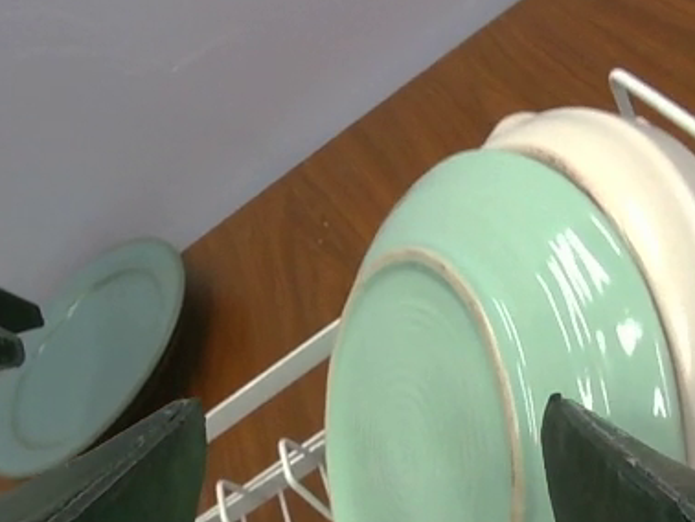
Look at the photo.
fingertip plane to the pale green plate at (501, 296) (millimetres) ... 45
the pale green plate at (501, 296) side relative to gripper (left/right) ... right
